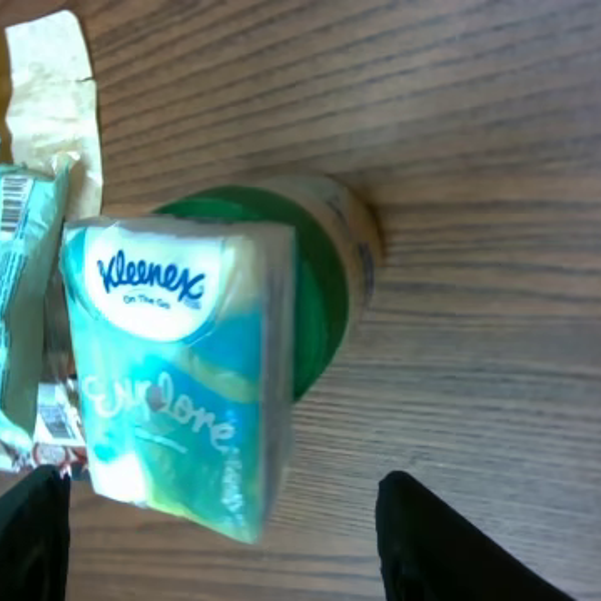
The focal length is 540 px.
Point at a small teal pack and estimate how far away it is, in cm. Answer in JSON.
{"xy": [177, 282], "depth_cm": 11.9}
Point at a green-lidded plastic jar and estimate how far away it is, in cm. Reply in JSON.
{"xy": [303, 201], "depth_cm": 15.7}
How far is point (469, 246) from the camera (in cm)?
19.5
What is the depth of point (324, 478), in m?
0.248
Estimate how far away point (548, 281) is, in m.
0.187
